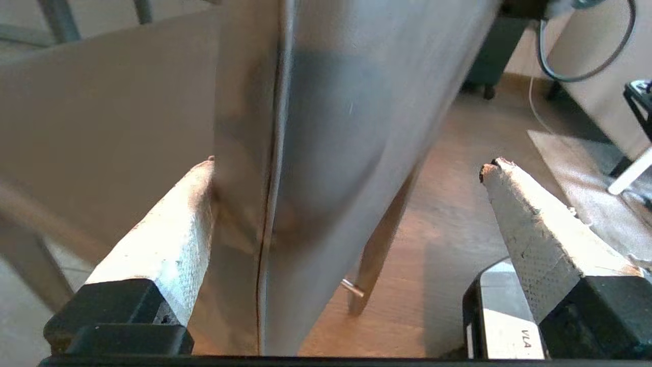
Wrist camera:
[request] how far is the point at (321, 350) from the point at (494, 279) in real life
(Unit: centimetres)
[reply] 40.3 cm.
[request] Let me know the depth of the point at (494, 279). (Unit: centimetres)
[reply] 66.2 cm.
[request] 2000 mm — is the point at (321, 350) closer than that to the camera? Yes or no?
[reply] Yes.
